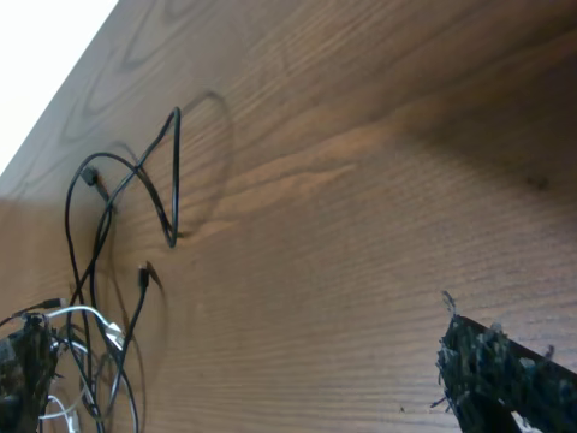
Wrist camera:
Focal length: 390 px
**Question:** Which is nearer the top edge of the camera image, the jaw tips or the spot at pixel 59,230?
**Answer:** the spot at pixel 59,230

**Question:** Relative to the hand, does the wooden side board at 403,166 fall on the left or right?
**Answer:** right

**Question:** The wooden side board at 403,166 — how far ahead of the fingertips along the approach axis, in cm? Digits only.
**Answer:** 12.6

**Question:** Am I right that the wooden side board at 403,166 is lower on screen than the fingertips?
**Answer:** no

